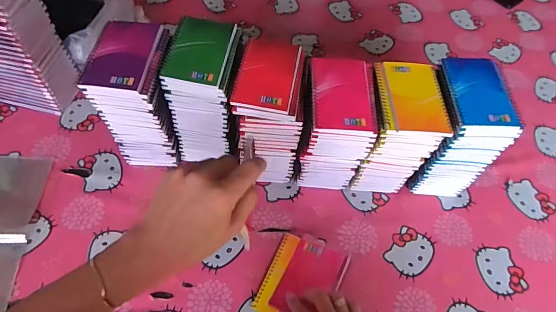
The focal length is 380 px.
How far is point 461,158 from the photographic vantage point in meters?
0.589

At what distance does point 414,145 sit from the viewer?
55.7 centimetres

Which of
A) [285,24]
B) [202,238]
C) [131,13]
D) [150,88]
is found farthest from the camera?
[285,24]

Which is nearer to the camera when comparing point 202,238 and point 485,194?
point 202,238

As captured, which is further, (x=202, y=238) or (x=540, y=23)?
(x=540, y=23)

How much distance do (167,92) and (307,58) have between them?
218mm

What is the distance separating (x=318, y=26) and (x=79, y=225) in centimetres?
69.8

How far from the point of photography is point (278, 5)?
974mm

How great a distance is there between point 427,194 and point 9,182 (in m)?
0.737

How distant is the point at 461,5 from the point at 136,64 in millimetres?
895

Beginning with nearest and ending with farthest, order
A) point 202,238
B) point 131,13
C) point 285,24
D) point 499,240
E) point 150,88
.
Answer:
point 202,238 < point 150,88 < point 499,240 < point 131,13 < point 285,24

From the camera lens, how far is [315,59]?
574 mm

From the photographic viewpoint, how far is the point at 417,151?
57.4cm

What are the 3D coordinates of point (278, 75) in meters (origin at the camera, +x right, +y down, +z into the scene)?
(0.001, -0.117, 0.543)

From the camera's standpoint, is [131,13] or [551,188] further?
[131,13]

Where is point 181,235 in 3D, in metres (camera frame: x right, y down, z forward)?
(-0.083, 0.068, 0.323)

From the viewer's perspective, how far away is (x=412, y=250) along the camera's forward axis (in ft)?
2.118

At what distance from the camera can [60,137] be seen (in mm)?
723

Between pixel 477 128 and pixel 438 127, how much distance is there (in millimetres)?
57

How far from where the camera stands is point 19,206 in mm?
627

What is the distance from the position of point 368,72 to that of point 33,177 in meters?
0.592

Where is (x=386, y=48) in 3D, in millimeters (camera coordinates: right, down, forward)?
(261, -260, 911)

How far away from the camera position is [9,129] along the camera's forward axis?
0.726m
